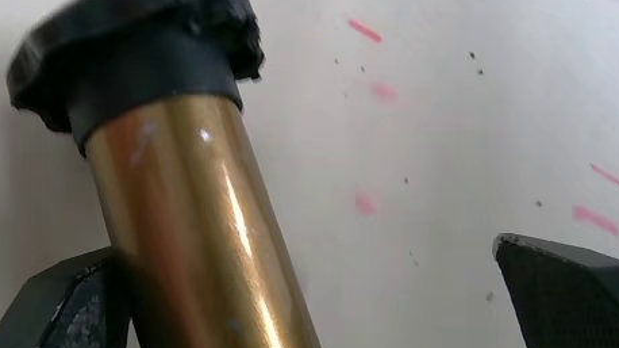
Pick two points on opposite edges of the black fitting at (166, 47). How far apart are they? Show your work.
Actual size ≈ 4.3 cm
Opposite edges: (9, 91), (256, 23)
Size in the image = √((256 - 9)² + (91 - 23)²) = 256 px
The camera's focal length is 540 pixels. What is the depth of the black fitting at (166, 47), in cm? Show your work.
Depth = focal length × actual size / size in the image = 540 × 4.3 / 256 = 9.1 cm
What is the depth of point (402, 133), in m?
0.141
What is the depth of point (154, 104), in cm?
8.4
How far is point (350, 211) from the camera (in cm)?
12.7
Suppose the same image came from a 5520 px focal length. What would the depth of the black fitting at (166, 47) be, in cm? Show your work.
Depth = focal length × actual size / size in the image = 5520 × 4.3 / 256 = 92.7 cm
